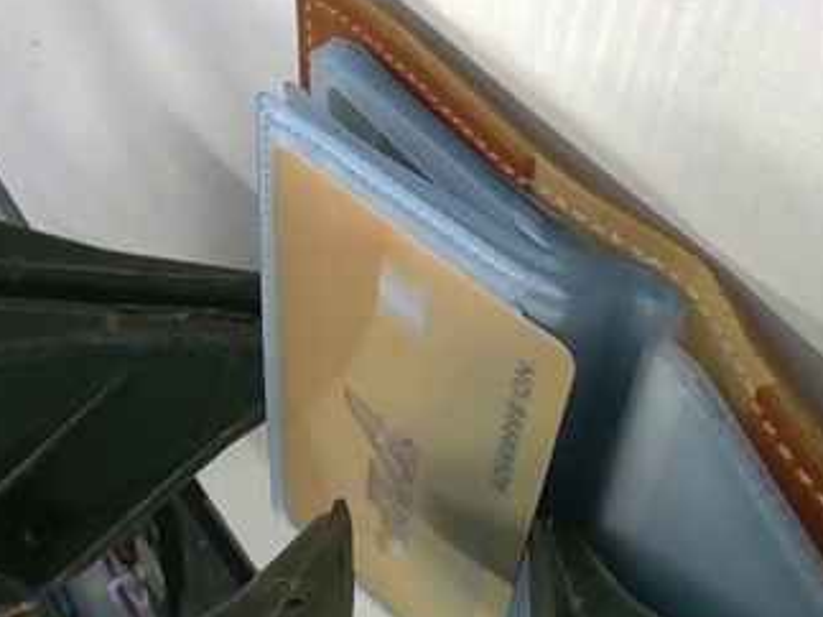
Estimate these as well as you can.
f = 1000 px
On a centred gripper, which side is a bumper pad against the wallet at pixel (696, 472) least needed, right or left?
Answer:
left
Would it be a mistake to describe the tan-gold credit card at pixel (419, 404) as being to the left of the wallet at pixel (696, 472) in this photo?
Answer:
no
